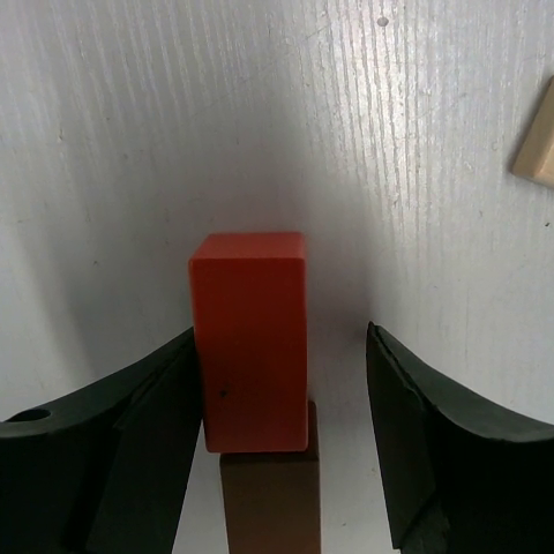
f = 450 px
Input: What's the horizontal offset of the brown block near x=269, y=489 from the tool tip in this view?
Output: Left by 0.5 cm.
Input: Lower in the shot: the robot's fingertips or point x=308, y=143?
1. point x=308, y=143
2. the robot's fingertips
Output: 2. the robot's fingertips
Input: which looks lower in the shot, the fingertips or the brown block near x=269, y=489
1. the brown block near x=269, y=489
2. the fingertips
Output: 1. the brown block near x=269, y=489
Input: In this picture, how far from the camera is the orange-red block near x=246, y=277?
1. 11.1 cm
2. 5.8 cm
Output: 1. 11.1 cm
